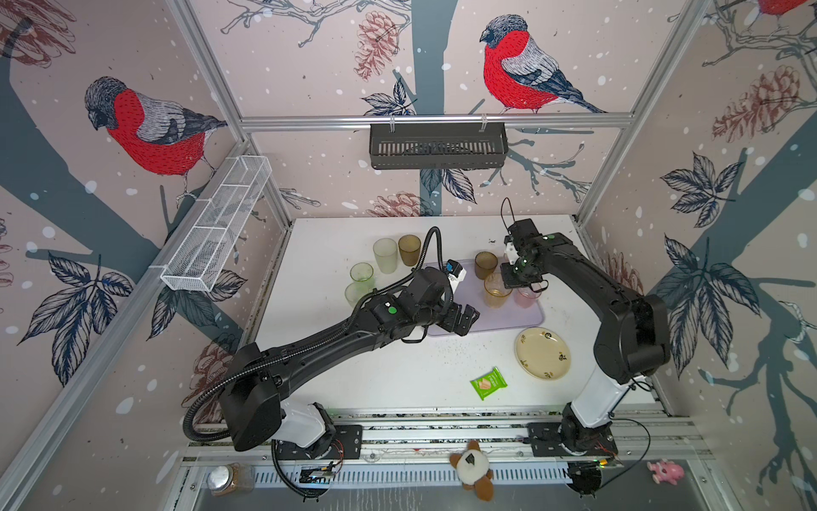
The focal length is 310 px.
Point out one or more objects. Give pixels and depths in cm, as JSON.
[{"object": "white wire mesh basket", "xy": [195, 266], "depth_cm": 70.5}, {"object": "aluminium base rail", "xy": [350, 428], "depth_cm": 76.0}, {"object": "green snack packet", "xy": [492, 382], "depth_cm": 82.2}]
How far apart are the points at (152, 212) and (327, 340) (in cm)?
55.7
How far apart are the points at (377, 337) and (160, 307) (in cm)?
52.9
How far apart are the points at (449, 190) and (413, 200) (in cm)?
14.8
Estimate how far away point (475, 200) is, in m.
1.217
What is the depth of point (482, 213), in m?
1.248
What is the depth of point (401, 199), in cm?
121.1
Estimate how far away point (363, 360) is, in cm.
87.5
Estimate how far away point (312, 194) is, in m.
1.180
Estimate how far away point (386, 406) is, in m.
0.802
